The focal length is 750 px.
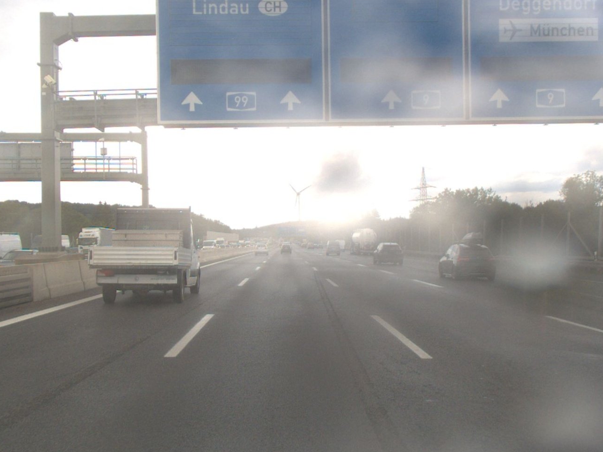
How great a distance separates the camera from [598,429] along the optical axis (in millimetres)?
6325

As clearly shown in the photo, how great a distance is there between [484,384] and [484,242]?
25499 millimetres

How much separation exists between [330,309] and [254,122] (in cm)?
1103

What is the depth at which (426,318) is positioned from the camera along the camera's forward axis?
15684mm

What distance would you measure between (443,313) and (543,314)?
219 cm

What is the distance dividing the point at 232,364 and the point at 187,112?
725 inches

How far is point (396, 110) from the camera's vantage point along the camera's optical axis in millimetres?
27154

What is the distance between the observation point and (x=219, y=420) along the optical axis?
6605 mm

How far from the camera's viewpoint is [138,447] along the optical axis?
5672 millimetres

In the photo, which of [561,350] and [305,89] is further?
[305,89]

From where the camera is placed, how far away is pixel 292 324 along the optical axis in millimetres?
14458

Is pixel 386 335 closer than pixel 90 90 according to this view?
Yes

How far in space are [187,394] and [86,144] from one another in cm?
4329

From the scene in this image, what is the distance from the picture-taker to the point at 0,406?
7.16m

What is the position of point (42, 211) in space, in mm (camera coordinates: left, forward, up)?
(9722, 28317, 525)

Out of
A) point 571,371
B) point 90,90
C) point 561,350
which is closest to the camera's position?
point 571,371

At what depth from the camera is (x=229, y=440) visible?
5970mm

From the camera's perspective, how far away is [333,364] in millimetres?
9780

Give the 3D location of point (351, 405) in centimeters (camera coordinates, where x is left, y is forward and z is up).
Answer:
(-48, 730, -166)

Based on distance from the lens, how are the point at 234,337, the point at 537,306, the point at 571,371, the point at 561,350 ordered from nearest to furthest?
the point at 571,371
the point at 561,350
the point at 234,337
the point at 537,306

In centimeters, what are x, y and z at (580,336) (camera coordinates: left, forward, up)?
(-469, 1263, -177)

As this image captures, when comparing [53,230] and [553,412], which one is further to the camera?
[53,230]

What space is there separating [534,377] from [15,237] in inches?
1804
